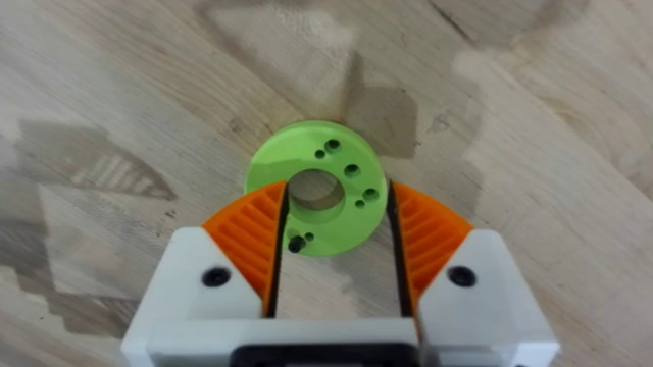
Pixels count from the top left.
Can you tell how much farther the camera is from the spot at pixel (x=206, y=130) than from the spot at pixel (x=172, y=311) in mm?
About 132 millimetres.
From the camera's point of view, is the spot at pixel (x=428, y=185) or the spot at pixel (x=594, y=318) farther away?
The spot at pixel (x=594, y=318).
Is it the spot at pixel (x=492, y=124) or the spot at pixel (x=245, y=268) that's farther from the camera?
The spot at pixel (x=492, y=124).
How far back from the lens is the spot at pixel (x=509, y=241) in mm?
About 259 millimetres.
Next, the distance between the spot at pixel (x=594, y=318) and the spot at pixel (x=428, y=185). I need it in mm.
About 174 millimetres.
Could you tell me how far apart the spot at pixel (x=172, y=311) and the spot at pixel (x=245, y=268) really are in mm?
About 25 millimetres.
